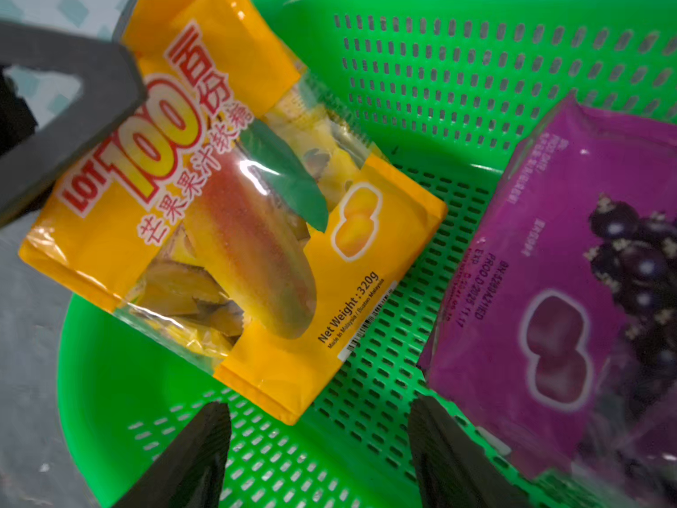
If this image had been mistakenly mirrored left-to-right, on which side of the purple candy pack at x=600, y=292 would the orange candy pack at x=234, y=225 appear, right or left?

Right

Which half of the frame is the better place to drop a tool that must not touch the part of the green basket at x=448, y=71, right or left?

Left

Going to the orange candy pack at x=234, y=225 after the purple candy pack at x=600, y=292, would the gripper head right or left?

Left

